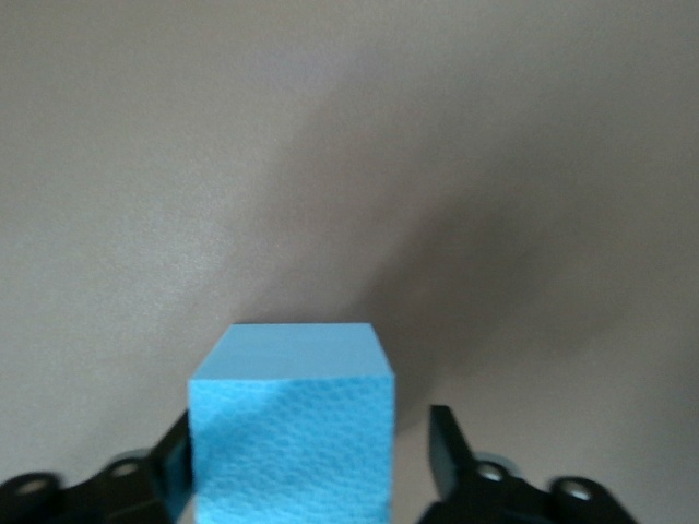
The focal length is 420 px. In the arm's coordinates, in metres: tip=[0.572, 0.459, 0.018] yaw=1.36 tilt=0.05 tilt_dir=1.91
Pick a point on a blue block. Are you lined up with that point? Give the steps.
Blue block: at (292, 399)
Spot straight below the gripper: (324, 417)
Gap right in the image ≈ -0.008 m
Gap up in the image ≈ 0.024 m
Image right, in the arm's axes = (cos(yaw), sin(yaw)) = (cos(1.36), sin(1.36)) = (0.209, 0.978)
Image up, in the arm's axes = (-sin(yaw), cos(yaw)) = (-0.978, 0.209)
Move = gap right × image right + gap up × image up = -0.008 × (0.209, 0.978) + 0.024 × (-0.978, 0.209) = (-0.025, -0.003) m
Target = tip + move = (0.572, 0.459) + (-0.025, -0.003) = (0.547, 0.456) m
Distance to move = √((-0.025)² + (-0.003)²) = 0.025 m
Lined up (within 0.02 m)? 0.025 ≥ 0.02, so no
